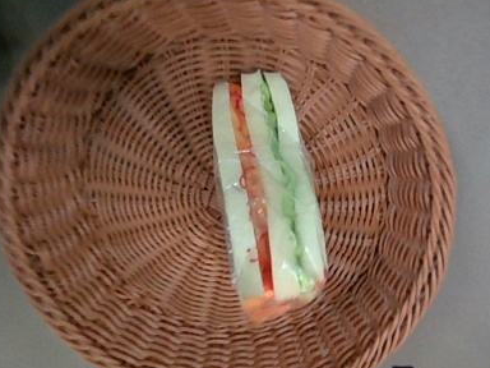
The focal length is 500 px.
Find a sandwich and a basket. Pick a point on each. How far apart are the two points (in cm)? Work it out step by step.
Sandwich: at (266, 198), depth ≈ 26.9 cm
Basket: at (100, 187), depth ≈ 33.6 cm
Gap in the image plane ≈ 12.0 cm
Depth gap = 33.6 − 26.9 = 6.7 cm
Straight-line distance = √(gap in the image plane² + depth gap²) = √(12.0² + 6.7²) = 13.7 cm
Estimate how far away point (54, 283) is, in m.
0.316
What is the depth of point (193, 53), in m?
0.317
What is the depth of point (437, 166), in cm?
30.5
